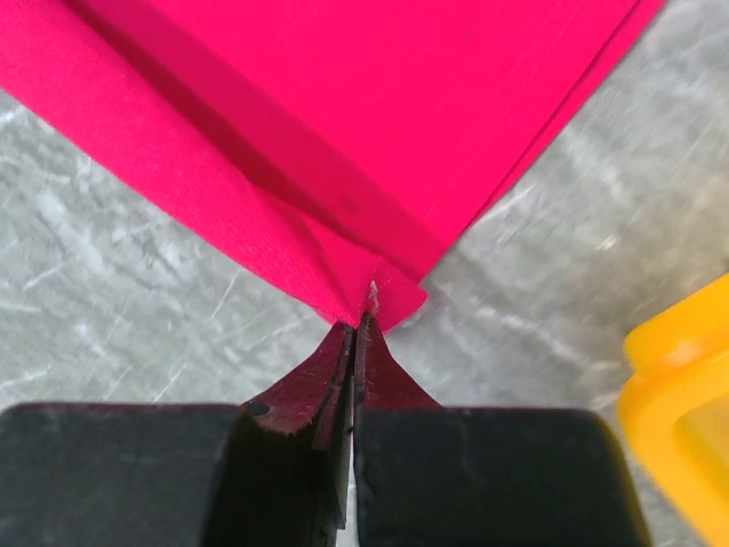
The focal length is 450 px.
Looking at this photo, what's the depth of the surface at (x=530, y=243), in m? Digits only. 0.180
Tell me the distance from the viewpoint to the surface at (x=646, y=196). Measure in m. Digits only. 0.165
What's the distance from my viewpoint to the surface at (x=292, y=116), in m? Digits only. 0.178
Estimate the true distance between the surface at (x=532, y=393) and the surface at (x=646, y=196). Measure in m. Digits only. 0.093
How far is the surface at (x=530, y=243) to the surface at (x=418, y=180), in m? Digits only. 0.051
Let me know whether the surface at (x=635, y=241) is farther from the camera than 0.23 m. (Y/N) N
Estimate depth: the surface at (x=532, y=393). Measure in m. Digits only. 0.197
